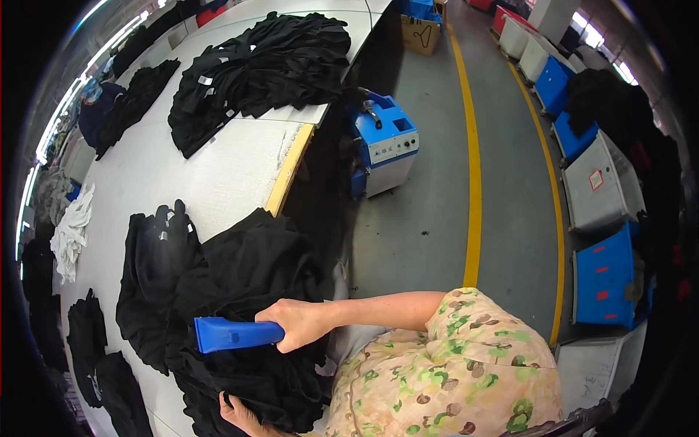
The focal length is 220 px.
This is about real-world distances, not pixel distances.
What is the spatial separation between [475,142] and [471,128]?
0.163 meters

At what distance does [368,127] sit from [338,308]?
868mm

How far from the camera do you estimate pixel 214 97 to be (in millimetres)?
560

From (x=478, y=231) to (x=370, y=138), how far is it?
1014mm

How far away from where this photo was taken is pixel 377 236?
135.6cm

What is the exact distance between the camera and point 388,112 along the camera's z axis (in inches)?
38.88

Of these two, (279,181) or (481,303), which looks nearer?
(481,303)

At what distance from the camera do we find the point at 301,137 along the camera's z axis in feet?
1.997

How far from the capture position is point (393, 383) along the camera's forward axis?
223mm

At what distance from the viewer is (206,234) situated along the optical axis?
529 mm

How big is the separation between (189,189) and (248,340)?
59.8cm

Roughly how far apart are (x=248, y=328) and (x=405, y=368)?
212 millimetres

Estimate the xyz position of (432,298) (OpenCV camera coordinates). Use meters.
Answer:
(0.129, 0.125, 0.362)

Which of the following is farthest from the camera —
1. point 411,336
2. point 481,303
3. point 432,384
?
point 411,336

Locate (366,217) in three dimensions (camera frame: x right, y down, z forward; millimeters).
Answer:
(53, -59, 1399)

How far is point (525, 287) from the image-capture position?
120.9 cm

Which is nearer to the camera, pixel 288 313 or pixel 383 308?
pixel 288 313

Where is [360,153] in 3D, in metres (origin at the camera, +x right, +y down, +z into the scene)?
(0.012, -0.364, 1.062)

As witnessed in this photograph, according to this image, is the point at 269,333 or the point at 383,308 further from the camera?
the point at 383,308

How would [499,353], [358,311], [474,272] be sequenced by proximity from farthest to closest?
[474,272] → [358,311] → [499,353]

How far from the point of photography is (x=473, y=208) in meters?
1.447

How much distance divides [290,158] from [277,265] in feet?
1.071

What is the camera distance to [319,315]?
29.5 centimetres
